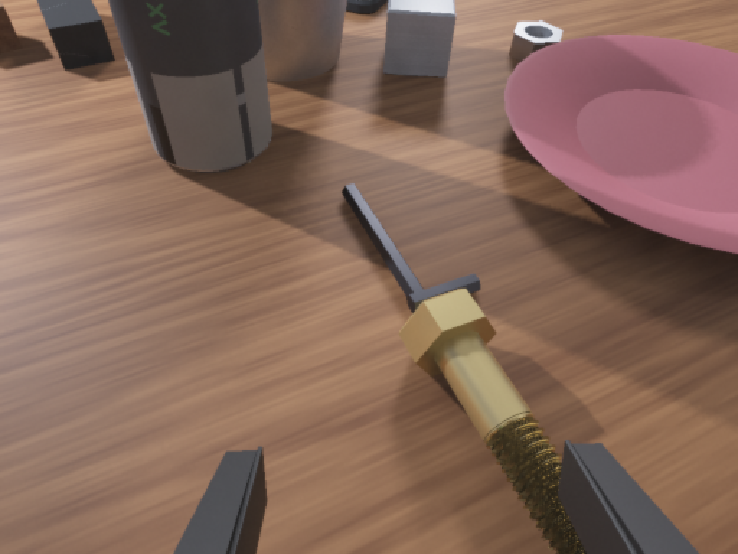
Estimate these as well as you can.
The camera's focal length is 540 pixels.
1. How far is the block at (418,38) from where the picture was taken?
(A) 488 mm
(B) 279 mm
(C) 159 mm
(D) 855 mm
B
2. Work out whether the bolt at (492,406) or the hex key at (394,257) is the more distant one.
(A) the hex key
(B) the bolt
A
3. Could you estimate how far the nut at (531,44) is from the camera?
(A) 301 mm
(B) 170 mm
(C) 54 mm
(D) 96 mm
A
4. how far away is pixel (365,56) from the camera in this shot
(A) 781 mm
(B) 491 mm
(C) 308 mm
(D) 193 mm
C
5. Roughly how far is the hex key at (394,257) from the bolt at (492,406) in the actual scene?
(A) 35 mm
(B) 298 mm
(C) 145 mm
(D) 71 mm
D
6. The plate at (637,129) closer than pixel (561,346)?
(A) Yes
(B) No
B
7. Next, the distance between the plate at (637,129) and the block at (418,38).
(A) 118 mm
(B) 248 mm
A
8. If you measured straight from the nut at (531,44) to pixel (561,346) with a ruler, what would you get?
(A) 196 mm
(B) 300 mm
A
